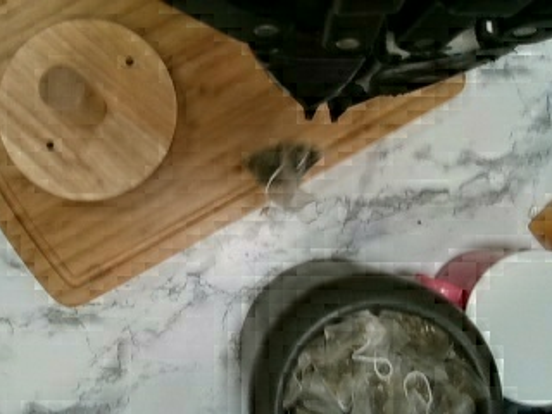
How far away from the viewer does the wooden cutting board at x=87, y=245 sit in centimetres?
44.6 cm

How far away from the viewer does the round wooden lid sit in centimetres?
37.3 cm

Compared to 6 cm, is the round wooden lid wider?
yes

